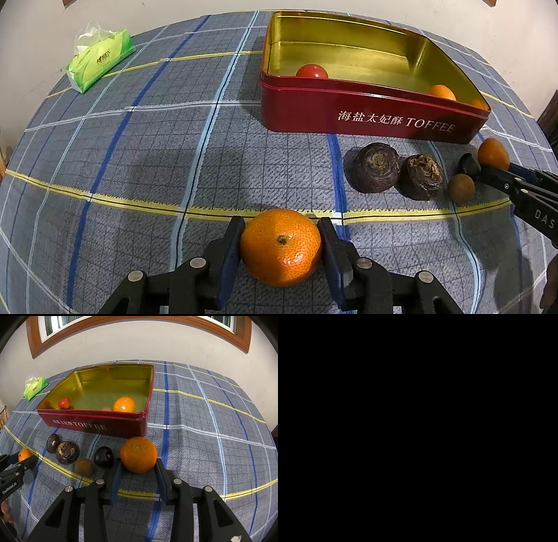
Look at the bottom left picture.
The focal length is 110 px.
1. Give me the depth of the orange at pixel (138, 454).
About 10.3 centimeters from the camera.
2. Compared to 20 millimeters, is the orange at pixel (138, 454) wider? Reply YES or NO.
YES
